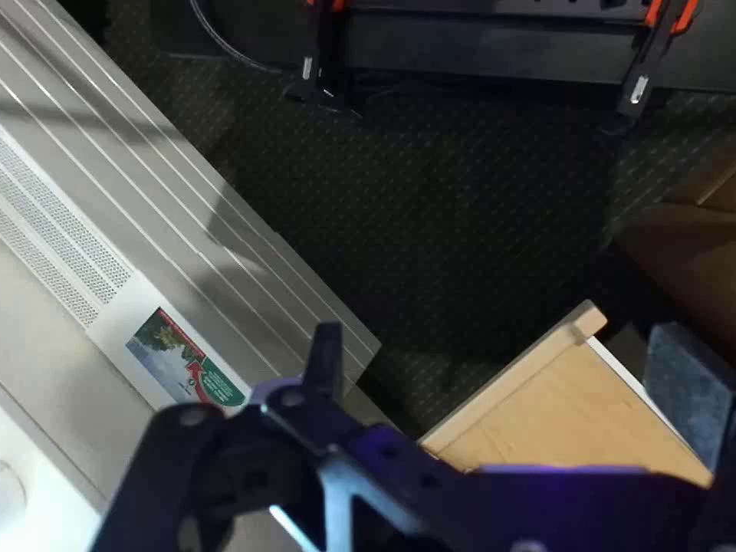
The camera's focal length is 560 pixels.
Prompt: Tell me how far into the scene the surface at [729, 48] sits, measured from the camera.
Response: 39.6 cm

Prompt: For this image, determine the depth of the surface at [516, 404].
Response: 52.9 cm

Prompt: Identify whichever of the surface at [590, 294] and the surface at [117, 409] lies farther from the camera.
Response: the surface at [590, 294]

Prompt: Nearer to camera: the surface at [172, 113], or the surface at [457, 438]?
Response: the surface at [457, 438]

Prompt: What distance separates the surface at [120, 234] from the camera?
Response: 72.3 cm

Prompt: What's the spatial distance between the surface at [590, 294] and the surface at [117, 409]?
Response: 93.1 cm

